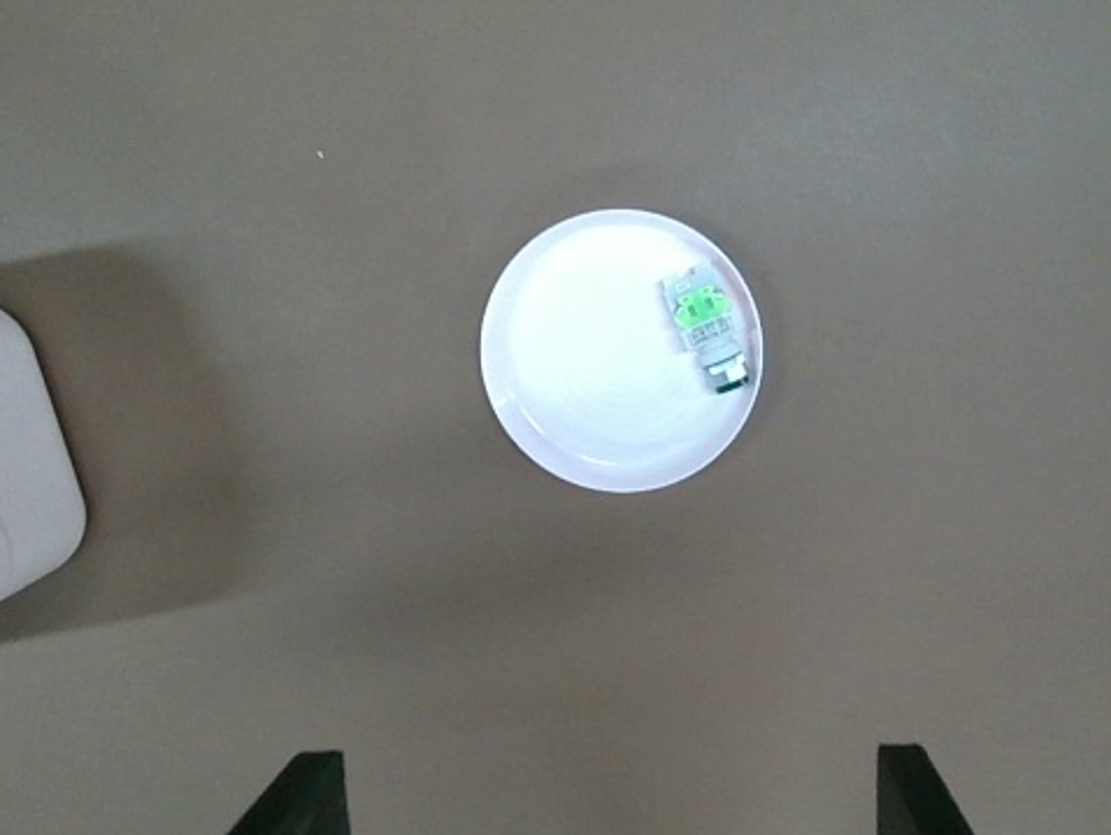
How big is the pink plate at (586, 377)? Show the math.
Actual span ≈ 18.5 cm
Edge pixels: (479, 352), (763, 352)
Span in pixels = 763 - 479 = 284 px
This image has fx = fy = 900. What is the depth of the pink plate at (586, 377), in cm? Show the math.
Depth = focal length × actual span / span in pixels = 900 × 18.5 / 284 = 58.6 cm
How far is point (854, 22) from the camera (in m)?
0.559
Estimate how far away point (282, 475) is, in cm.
62.5
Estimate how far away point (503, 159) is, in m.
0.581
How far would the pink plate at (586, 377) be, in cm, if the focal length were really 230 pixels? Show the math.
Depth = focal length × actual span / span in pixels = 230 × 18.5 / 284 = 15.0 cm
